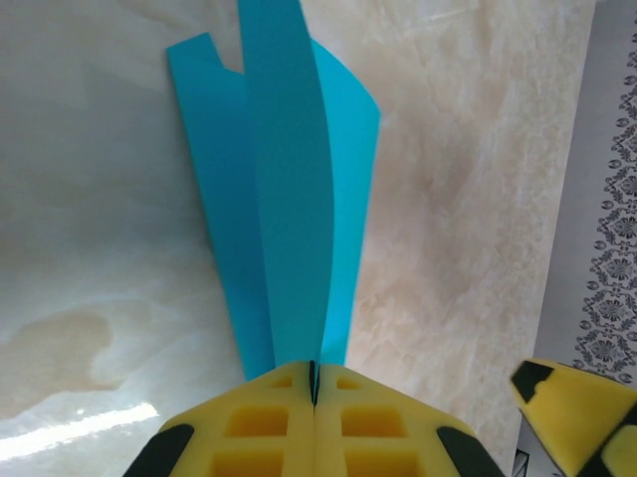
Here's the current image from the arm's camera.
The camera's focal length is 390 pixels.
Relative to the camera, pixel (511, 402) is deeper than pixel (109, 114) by 381 mm.
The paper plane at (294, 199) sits 101 mm from the camera.
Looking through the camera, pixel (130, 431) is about 129 mm away.
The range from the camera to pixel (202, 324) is 143 mm.
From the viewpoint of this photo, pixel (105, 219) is 114 mm away.
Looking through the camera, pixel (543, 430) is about 201 mm away.
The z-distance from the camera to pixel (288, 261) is 106 mm.
